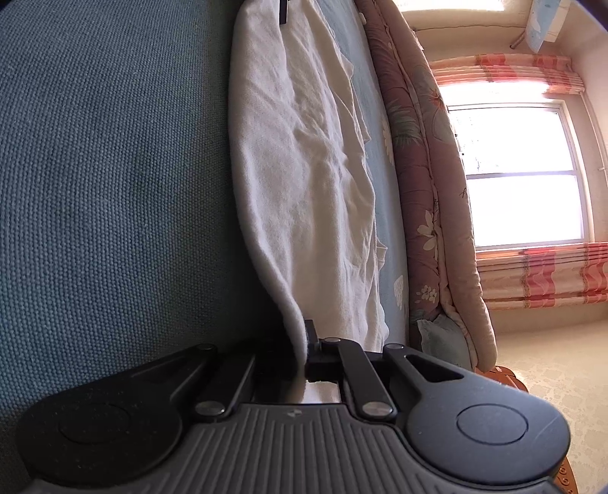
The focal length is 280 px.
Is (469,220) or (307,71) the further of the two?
(469,220)

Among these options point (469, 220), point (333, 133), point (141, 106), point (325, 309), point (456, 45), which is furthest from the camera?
point (456, 45)

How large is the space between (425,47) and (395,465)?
302.6 centimetres

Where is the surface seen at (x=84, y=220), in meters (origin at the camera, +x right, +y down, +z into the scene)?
(-0.058, -0.011, 0.062)

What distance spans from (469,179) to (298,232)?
2.586 meters

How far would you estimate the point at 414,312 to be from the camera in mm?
743

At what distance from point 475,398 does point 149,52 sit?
15.0 centimetres

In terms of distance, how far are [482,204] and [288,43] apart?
254.7 centimetres

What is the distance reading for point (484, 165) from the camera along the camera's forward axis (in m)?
2.019

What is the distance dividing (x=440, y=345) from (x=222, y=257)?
69.7cm

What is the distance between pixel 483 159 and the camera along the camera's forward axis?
6.607ft

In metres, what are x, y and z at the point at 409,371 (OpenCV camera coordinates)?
(0.032, 0.031, 0.070)

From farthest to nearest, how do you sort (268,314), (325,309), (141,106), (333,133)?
(333,133) > (325,309) > (268,314) > (141,106)

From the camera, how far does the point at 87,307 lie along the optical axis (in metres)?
0.062

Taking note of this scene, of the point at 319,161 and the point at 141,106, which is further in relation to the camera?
the point at 319,161

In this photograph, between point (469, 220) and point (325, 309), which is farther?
point (469, 220)

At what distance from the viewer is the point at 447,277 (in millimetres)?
776

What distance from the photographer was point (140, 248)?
80 mm

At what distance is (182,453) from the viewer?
40mm

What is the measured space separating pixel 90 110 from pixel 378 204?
15.99 inches

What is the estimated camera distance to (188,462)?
0.038 metres

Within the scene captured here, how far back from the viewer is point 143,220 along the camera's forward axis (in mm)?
81

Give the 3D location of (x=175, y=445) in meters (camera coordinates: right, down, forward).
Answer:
(-0.022, 0.034, 0.041)
